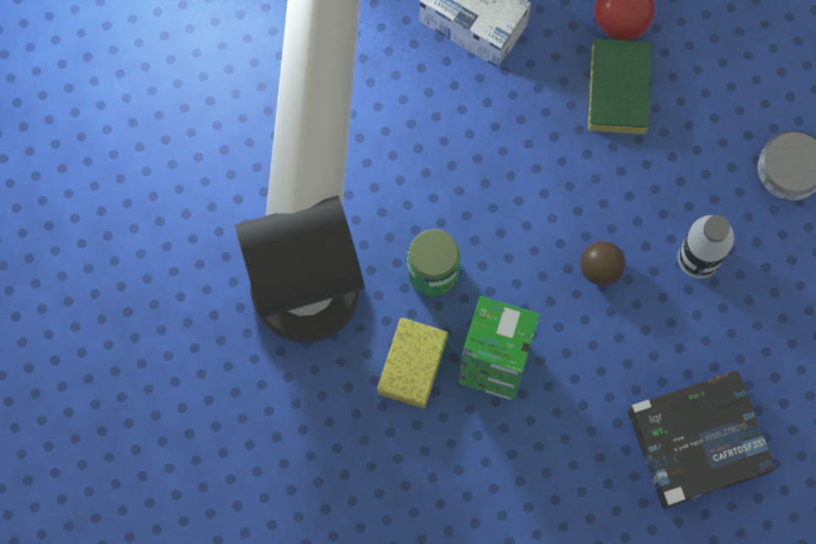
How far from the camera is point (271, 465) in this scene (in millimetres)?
2420

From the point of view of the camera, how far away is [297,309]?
94.27 inches

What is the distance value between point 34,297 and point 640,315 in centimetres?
76.3

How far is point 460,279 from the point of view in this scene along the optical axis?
2.473 meters

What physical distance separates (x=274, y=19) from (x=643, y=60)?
18.96 inches

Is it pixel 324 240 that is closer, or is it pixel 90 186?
pixel 324 240

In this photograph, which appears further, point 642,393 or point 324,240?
point 642,393

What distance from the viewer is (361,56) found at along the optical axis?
2541mm

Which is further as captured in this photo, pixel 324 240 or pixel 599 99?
pixel 599 99

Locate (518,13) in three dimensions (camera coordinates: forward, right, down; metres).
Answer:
(2.472, 0.139, -0.326)

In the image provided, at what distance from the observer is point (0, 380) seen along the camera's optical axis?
8.023 feet

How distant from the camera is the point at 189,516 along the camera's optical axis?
2.406 m

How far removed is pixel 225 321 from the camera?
8.075 ft

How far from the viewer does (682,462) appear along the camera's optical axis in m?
2.367

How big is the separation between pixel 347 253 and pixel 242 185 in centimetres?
52.9

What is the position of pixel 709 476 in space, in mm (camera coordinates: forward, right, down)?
(2363, 363, 246)

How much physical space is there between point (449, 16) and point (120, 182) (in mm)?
469

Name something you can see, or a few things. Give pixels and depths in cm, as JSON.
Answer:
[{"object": "box", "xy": [497, 348], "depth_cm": 225.4}, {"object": "sponge", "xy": [412, 363], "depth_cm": 240.8}]
